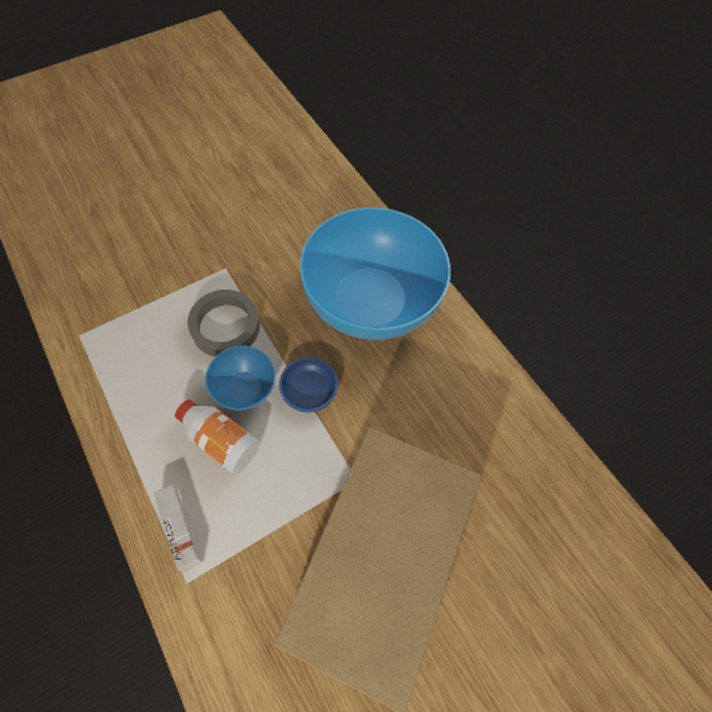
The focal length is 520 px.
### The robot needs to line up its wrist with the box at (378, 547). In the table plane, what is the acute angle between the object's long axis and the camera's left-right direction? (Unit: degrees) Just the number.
67

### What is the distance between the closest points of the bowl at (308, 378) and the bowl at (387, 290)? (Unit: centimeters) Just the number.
5

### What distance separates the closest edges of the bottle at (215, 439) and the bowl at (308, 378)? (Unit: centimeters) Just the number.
6

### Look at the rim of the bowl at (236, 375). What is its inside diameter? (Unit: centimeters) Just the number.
9

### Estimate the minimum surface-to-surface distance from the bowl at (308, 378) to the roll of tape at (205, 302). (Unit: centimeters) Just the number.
7

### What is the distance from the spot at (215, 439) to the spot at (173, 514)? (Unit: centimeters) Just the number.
10

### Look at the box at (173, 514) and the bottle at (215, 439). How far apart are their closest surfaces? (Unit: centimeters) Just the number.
5

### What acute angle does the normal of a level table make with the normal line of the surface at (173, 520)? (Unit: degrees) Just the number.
1

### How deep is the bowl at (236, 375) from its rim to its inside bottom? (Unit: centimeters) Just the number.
3

